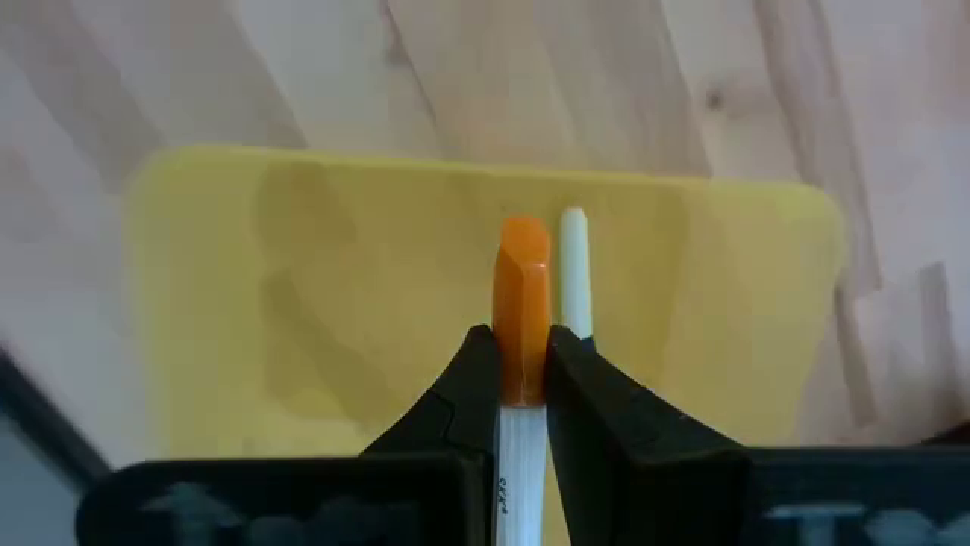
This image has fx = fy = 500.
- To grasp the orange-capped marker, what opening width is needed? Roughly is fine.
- 1 cm.
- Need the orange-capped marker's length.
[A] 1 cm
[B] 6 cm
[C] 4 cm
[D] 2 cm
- C
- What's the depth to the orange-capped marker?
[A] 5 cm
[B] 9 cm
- B
